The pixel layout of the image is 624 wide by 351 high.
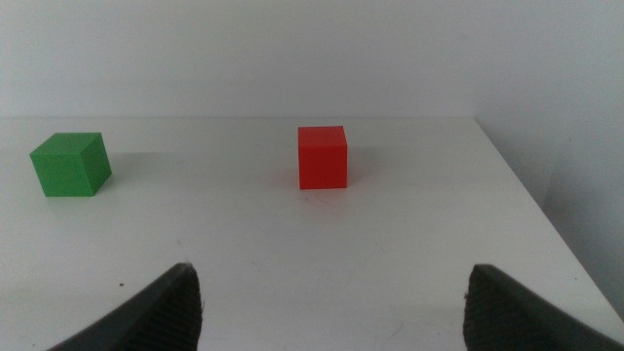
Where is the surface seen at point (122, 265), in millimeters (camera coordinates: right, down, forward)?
(-157, 76, 368)

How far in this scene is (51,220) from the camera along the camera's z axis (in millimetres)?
418

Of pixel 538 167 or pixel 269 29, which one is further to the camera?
pixel 538 167

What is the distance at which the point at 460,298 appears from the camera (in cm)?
33.5

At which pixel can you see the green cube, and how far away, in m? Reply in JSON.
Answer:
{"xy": [71, 163], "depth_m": 0.442}

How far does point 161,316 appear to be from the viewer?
8.9cm

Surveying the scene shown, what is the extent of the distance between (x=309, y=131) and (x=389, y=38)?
0.209 m

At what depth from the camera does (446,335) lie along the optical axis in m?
0.306

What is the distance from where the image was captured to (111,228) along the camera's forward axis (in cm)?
41.0

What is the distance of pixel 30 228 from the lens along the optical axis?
40.7cm

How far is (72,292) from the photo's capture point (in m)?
0.340

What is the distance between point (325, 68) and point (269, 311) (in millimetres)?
385

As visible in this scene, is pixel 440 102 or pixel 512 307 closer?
pixel 512 307

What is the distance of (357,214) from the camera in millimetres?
431

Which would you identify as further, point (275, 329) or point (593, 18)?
point (593, 18)

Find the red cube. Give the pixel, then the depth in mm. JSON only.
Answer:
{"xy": [324, 155], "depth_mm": 443}

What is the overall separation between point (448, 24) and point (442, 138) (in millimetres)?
149

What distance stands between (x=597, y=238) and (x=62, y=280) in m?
0.595

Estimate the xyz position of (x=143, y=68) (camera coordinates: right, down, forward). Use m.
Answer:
(-0.239, -0.150, 0.629)
